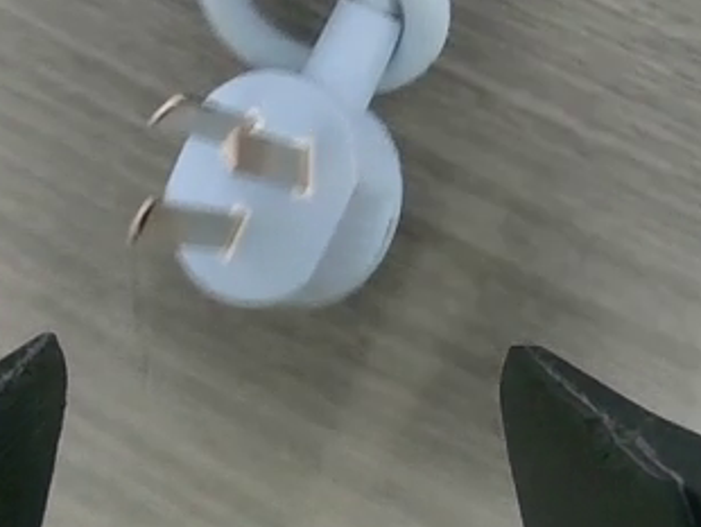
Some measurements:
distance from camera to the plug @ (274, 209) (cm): 12.9
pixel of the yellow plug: Not in view.
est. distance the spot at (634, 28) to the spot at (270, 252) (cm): 7.0
